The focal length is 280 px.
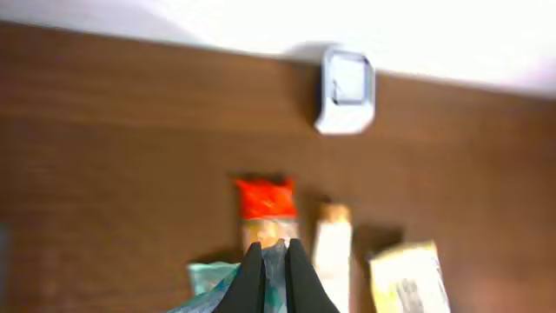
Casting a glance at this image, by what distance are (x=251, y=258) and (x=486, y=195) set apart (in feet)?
2.208

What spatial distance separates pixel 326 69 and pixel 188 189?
28.9cm

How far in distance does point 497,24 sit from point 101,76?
24.36 inches

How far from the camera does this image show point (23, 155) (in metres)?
0.388

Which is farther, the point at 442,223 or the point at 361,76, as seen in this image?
the point at 442,223

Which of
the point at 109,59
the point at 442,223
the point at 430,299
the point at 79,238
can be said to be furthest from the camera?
the point at 442,223

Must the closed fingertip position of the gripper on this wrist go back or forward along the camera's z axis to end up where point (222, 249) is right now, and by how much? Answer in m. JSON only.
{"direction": "forward", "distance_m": 0.330}

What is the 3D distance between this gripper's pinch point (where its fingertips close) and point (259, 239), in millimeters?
325

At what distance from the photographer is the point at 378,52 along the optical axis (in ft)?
1.674

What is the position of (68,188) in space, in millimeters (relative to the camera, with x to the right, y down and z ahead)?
(-297, 44, 392)

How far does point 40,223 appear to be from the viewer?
373 millimetres

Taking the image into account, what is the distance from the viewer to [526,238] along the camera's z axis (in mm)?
585

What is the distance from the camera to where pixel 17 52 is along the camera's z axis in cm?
41.9

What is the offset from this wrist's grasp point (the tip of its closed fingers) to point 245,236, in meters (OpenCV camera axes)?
(-0.050, 0.085, 0.326)

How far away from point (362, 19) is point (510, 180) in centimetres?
49.8

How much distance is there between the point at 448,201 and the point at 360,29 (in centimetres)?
37.4

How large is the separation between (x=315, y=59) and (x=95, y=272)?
49.2cm

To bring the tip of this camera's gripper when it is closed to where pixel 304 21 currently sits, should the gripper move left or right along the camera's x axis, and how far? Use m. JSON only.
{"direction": "right", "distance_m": 0.040}

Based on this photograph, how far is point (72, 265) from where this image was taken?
371 millimetres

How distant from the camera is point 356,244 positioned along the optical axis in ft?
1.583

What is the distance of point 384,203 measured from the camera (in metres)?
0.517

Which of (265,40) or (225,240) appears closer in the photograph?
(225,240)

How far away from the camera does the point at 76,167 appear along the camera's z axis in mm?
401

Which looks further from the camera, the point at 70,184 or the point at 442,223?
the point at 442,223

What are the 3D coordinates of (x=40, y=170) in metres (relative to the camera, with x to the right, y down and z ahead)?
(-0.333, 0.019, 0.389)

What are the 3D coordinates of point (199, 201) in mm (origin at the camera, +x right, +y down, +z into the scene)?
(-123, 68, 434)

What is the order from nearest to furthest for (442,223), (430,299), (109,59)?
(430,299) → (109,59) → (442,223)
